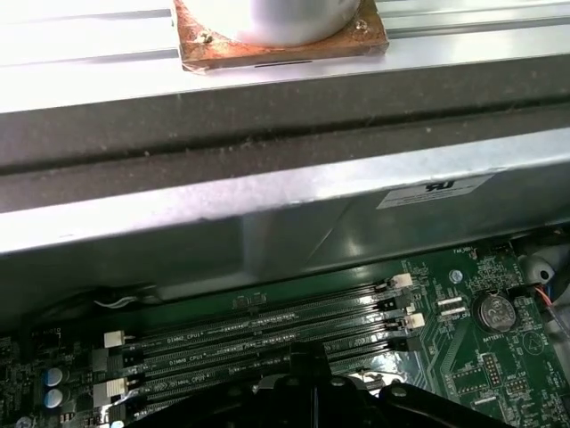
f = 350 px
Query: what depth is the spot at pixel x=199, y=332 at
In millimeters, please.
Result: It's 179 mm away.
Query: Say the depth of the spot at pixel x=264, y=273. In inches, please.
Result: The spot at pixel x=264, y=273 sits about 6.8 in away.
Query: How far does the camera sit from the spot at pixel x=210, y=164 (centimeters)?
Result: That's 4.7 cm.
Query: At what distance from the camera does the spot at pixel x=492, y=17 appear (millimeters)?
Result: It's 302 mm away.
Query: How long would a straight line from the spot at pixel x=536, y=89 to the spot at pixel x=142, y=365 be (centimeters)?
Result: Estimated: 18.1 cm.
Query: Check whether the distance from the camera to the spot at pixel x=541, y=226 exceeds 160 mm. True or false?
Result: true
